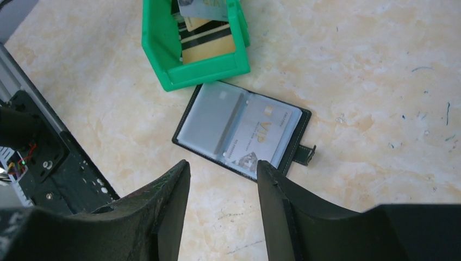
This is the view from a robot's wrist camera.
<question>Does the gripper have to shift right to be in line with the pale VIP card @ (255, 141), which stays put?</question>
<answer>yep</answer>
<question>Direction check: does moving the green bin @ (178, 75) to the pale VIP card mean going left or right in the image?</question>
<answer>right</answer>
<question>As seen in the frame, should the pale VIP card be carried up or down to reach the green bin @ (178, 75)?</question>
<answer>up</answer>
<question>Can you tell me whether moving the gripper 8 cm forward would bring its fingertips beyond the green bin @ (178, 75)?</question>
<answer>nope</answer>
